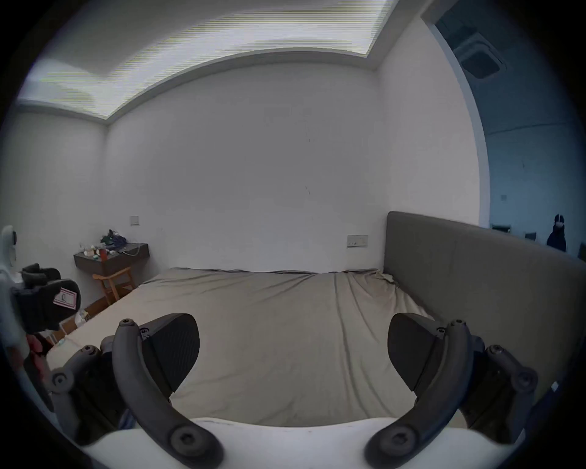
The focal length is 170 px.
Query: depth from camera for the point at 205,245
Result: approximately 1366 millimetres
Query: Please report the distance between the lens and the point at 305,171.
Result: approximately 1235 millimetres
Query: Camera distance of the point at 326,386?
Result: approximately 422 millimetres
Query: Which has more distance from the camera: the point at 403,310 or the point at 362,381?
Result: the point at 403,310
Query: How far is the point at 205,245 located from the point at 326,386?
Result: approximately 1340 millimetres
Query: Check: the point at 429,130 nearer than 270 millimetres to camera?
Result: no
